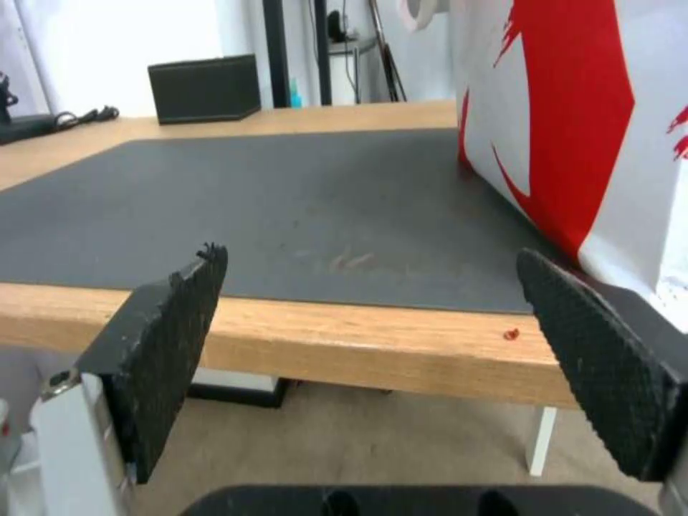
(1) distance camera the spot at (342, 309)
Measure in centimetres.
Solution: That's 21.5cm.
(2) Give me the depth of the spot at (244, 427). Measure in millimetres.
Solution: Depth: 1189mm.
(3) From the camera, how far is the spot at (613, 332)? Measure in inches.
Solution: Depth: 3.1in.
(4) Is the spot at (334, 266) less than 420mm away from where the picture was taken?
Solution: yes
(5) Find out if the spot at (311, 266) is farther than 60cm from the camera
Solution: no
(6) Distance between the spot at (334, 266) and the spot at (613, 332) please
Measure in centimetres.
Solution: About 18.8cm apart.
